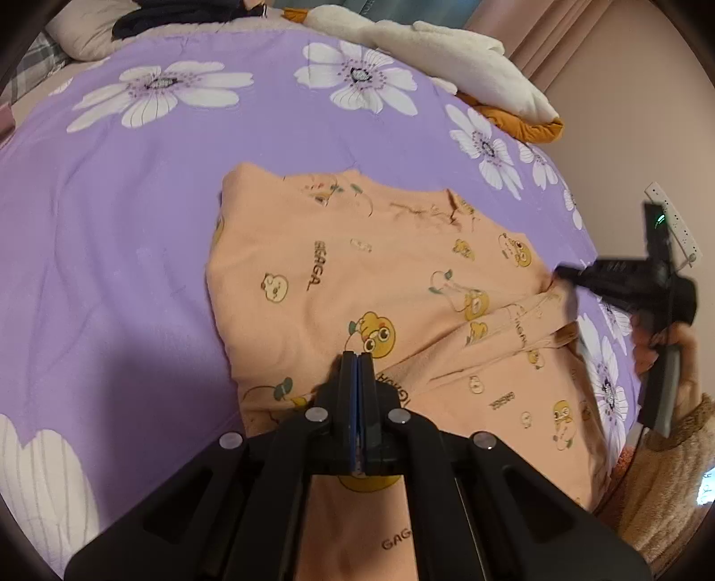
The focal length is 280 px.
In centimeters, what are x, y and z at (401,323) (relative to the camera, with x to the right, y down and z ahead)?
(2.2, 1.6, 13.8)

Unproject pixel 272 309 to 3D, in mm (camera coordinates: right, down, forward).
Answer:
(-35, 7, 109)

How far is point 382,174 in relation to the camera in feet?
0.81

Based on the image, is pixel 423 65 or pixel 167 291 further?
pixel 423 65

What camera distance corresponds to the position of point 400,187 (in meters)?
0.24

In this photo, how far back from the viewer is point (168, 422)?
0.254 ft

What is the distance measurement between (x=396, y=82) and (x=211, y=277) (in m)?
0.50

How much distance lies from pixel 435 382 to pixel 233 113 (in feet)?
0.94

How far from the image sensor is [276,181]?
143 mm

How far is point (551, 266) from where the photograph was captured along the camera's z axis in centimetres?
34.3

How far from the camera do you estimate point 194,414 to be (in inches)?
3.32

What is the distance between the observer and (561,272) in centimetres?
24.8

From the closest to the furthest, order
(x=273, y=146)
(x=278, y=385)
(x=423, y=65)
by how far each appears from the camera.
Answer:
(x=278, y=385)
(x=273, y=146)
(x=423, y=65)

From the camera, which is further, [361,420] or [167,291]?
[167,291]

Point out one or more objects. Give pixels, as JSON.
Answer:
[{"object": "purple quilt", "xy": [111, 223]}]

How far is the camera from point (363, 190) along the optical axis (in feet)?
0.67

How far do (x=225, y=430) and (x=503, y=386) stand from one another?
16.4 cm

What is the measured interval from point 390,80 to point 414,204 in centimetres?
35.2
